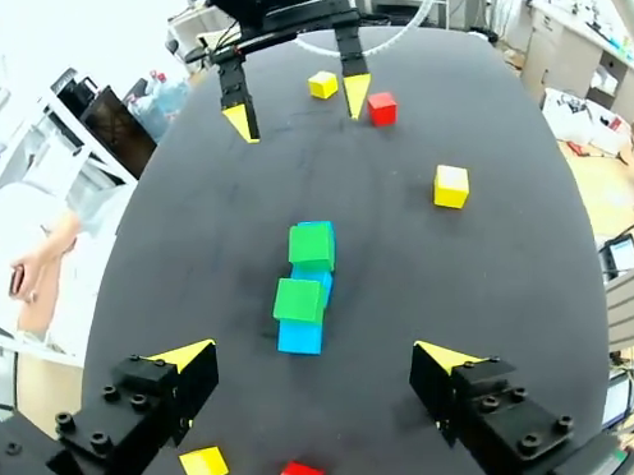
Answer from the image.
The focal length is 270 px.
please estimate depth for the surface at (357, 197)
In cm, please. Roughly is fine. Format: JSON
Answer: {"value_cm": 29}
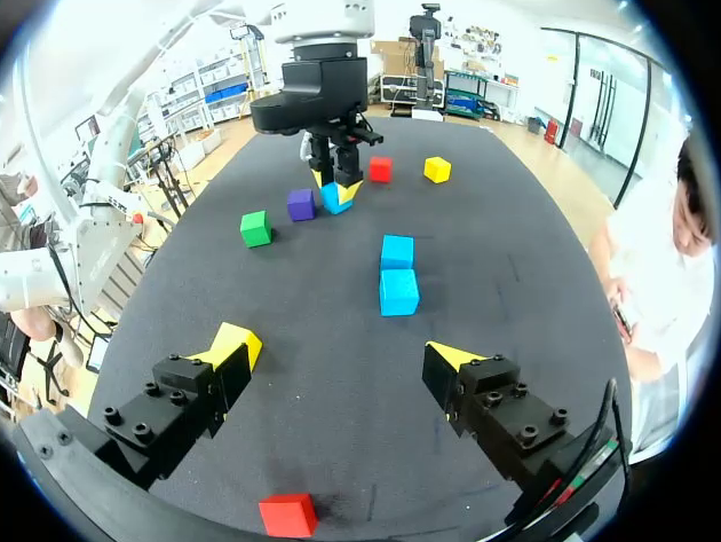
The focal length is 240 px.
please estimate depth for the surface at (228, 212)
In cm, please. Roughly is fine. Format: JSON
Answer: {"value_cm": 32}
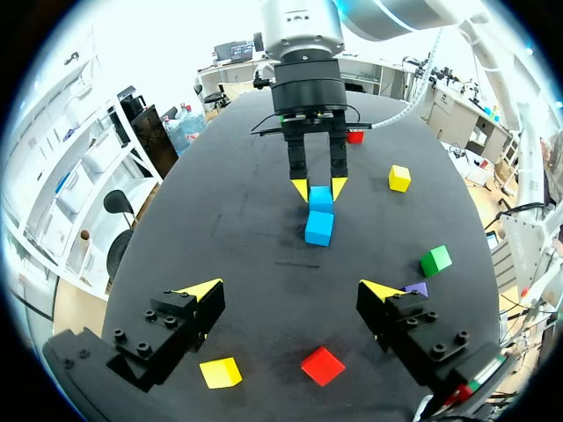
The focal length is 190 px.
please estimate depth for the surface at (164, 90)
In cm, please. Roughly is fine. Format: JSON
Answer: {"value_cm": 144}
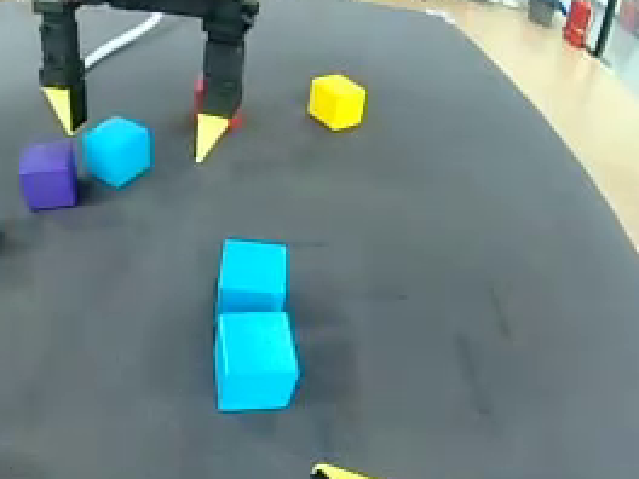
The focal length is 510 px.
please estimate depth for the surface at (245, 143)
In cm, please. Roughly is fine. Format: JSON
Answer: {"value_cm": 36}
